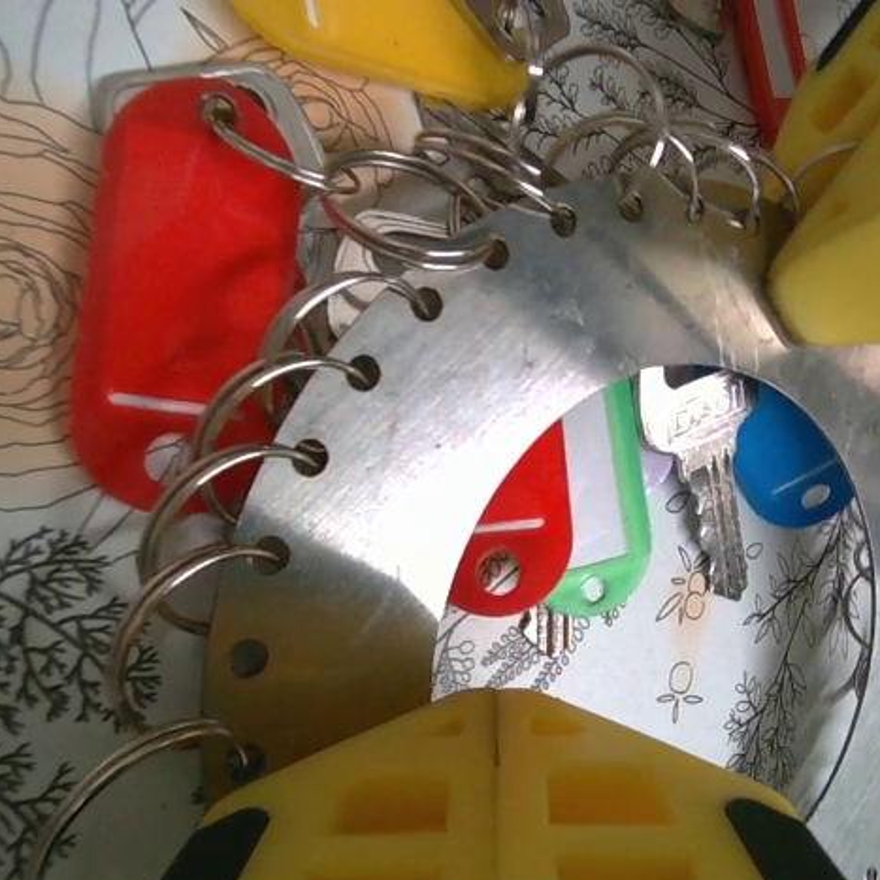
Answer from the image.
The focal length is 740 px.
Please check if the fingers are aligned to the red tag at (183, 283) within 2 in. Format: JSON
Answer:
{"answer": false}
